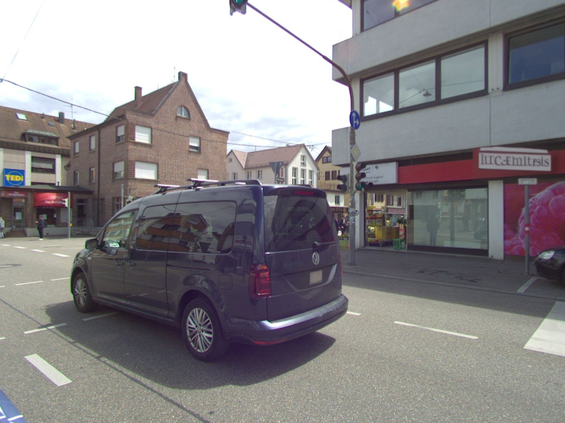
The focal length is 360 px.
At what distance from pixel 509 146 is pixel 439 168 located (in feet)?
6.90

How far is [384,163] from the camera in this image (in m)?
13.9

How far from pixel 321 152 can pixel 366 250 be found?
2213 inches

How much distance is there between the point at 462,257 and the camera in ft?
40.4

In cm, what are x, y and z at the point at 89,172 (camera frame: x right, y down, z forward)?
(-1838, -359, 3310)

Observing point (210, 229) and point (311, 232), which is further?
point (210, 229)

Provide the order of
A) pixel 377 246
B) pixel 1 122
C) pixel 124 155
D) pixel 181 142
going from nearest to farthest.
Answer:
pixel 377 246
pixel 124 155
pixel 181 142
pixel 1 122

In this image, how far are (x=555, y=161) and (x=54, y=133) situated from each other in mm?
53740

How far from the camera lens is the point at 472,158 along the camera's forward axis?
1191 centimetres

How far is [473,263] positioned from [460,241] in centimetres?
206

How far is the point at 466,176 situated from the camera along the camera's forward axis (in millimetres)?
12045

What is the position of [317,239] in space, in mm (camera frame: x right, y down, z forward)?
(279, 224, 2910)

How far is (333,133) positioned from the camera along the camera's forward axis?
15.4 m

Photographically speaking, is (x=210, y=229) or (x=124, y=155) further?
(x=124, y=155)

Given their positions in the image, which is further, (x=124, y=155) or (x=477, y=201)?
(x=124, y=155)

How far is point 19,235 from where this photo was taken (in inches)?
1128

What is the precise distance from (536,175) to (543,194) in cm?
221

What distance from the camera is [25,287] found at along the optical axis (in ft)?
24.4

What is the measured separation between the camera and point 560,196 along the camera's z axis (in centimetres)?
1062

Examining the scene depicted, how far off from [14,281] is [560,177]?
48.5ft

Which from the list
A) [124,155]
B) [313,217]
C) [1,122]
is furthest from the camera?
[1,122]

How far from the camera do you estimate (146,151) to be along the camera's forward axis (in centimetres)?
2945

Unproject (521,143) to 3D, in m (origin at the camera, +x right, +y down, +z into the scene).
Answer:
(7.31, -2.01, 11.16)
